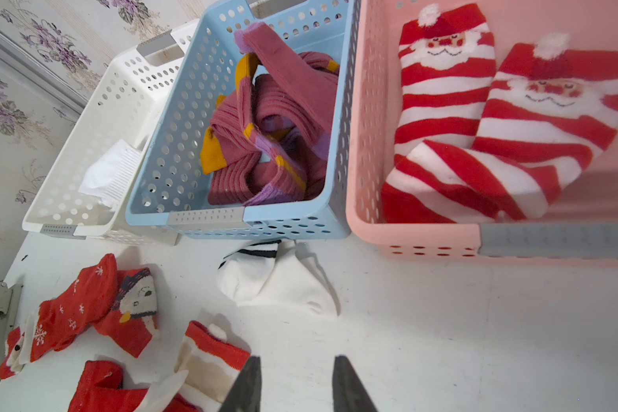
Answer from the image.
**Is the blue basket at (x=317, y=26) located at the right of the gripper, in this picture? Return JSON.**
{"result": true}

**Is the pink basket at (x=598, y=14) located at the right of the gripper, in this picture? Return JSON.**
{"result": true}

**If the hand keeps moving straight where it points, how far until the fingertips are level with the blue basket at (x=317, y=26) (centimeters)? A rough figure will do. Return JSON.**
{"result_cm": 36}

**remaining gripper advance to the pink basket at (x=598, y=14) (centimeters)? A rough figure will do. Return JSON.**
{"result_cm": 21}

